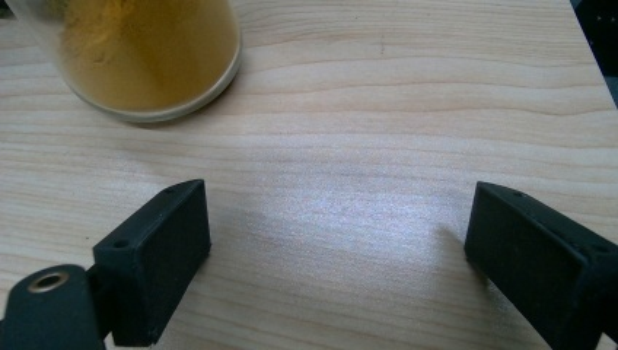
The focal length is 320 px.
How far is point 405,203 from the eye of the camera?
0.218ft

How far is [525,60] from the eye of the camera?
8.6 cm

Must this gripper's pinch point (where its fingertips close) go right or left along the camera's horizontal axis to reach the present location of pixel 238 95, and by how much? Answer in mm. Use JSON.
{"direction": "left", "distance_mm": 27}

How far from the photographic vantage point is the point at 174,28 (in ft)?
0.20

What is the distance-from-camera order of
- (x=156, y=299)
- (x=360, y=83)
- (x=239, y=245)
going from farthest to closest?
(x=360, y=83) > (x=239, y=245) > (x=156, y=299)

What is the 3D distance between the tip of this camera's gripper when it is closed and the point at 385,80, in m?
0.04

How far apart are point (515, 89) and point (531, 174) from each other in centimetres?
2.5

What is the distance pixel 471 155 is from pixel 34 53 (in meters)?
0.12

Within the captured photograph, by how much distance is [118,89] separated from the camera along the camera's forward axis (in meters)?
0.07

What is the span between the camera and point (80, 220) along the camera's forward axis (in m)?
0.07

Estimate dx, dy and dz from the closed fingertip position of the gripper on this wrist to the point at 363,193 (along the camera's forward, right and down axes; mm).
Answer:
(-45, 3, -3)

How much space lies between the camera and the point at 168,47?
6.3 cm

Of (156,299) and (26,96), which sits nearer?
(156,299)

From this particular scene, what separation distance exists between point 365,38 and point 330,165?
44 millimetres

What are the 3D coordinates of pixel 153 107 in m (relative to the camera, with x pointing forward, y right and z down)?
(0.072, -0.035, -0.015)

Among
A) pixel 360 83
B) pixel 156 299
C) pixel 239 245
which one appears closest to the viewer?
pixel 156 299

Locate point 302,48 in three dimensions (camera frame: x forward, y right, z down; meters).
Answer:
(0.090, -0.002, -0.036)

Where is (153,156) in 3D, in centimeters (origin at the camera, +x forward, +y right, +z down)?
(7.3, -3.6, -0.4)

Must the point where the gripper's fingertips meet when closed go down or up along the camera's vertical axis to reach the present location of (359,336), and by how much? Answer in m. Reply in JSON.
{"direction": "down", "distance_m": 0.022}

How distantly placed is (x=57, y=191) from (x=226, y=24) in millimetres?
53

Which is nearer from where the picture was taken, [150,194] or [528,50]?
[150,194]

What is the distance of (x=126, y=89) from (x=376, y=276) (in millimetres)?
64

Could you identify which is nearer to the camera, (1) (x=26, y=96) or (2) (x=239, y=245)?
(2) (x=239, y=245)

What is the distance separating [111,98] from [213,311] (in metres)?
0.05

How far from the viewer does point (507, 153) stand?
72mm

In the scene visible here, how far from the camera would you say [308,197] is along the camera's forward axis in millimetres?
67

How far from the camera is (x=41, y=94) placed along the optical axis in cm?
8.4
